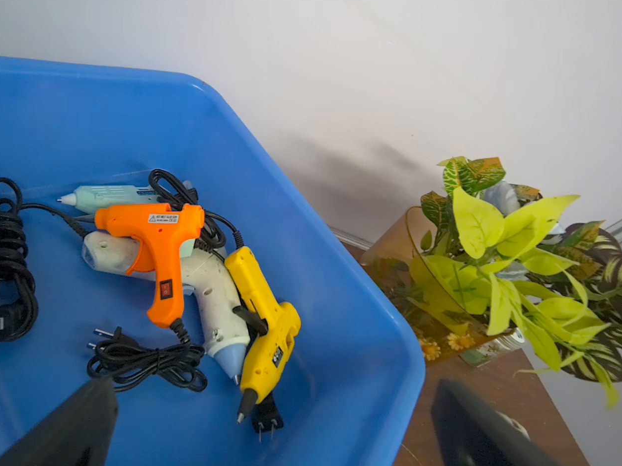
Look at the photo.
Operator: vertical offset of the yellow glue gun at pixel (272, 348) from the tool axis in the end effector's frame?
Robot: 6.9 in down.
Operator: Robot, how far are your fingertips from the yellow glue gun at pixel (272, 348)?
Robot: About 9.3 in.
